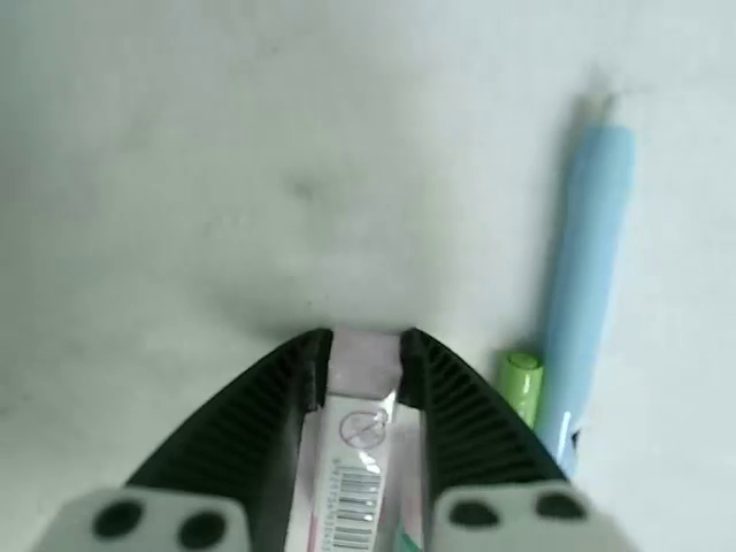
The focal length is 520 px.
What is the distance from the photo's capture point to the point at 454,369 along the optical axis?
116 millimetres

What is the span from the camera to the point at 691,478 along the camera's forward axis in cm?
16.9

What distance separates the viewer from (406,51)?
12.4 centimetres

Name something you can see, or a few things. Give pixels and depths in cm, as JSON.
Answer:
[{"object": "table", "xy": [173, 138], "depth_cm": 12.8}, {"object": "blue pen", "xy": [587, 263], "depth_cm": 13.7}, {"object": "pink packet", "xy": [358, 443], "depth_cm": 13.3}]

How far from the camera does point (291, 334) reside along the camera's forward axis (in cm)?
14.8

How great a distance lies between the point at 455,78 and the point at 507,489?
3.68 inches

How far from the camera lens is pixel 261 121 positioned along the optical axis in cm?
12.8

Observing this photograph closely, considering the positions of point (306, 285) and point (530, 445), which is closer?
point (530, 445)

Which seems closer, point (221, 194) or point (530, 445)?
point (530, 445)

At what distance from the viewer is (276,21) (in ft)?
0.40

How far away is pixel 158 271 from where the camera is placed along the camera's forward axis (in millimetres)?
138

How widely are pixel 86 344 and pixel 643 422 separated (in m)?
0.17

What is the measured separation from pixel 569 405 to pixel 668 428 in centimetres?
3.9

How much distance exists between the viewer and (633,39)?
12.4cm

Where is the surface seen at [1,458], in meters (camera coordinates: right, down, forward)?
(-0.117, 0.057, 0.160)

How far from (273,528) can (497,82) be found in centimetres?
11.0

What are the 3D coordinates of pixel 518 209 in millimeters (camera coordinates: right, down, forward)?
(37, -18, 138)
